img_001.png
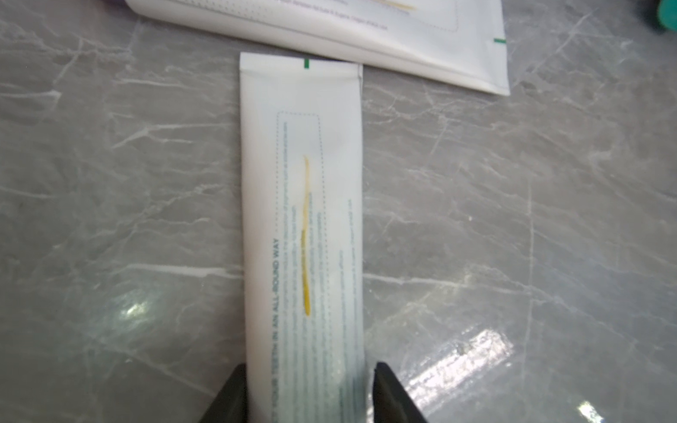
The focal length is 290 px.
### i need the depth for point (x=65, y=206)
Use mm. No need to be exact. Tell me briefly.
Close to 91 millimetres.

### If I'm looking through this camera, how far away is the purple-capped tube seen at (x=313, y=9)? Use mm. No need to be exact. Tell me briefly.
About 100 millimetres.

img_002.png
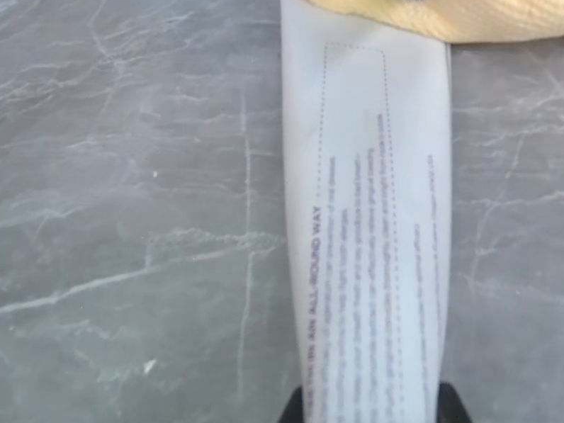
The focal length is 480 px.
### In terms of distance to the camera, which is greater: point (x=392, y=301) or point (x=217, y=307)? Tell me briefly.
Point (x=217, y=307) is more distant.

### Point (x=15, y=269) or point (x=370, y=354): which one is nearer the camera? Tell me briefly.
Point (x=370, y=354) is the nearer one.

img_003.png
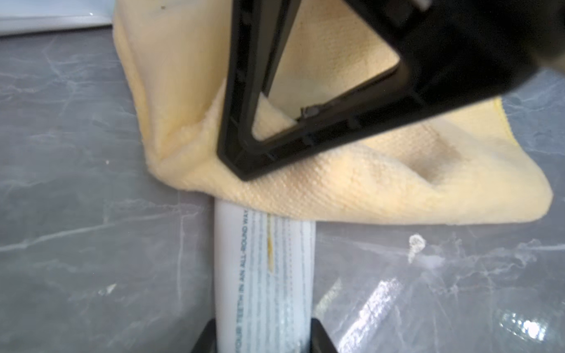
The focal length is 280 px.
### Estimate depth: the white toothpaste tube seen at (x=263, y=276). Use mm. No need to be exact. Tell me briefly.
93 millimetres from the camera.

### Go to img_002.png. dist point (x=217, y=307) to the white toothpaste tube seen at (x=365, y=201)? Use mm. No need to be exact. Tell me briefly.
That's roughly 44 millimetres.

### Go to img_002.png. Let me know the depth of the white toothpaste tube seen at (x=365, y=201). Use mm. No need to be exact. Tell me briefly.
Its depth is about 109 millimetres.

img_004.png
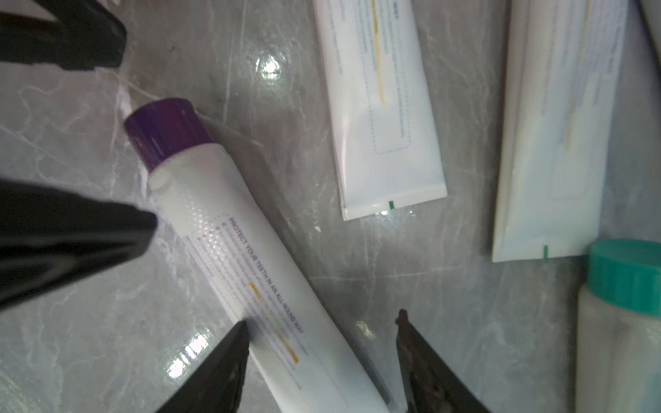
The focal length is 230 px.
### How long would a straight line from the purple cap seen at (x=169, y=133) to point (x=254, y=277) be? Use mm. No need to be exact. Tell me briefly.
That's roughly 63 millimetres.

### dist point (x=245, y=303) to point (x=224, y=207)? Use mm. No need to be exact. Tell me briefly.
Roughly 37 millimetres.

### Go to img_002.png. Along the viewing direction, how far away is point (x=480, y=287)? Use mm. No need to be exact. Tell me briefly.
Somewhere near 104 millimetres.

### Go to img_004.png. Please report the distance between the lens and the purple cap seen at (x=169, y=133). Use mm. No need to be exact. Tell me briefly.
Close to 91 millimetres.

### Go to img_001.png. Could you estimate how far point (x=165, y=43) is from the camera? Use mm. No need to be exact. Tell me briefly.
Looks like 109 millimetres.

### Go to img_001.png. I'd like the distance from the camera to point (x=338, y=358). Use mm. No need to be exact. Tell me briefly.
91 millimetres, roughly.

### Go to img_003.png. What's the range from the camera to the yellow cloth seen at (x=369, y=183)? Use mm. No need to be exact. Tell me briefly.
97 millimetres from the camera.

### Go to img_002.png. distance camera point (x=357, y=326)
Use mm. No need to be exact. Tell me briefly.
It's 100 millimetres away.

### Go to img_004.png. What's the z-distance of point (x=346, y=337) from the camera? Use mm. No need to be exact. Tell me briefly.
121 millimetres from the camera.

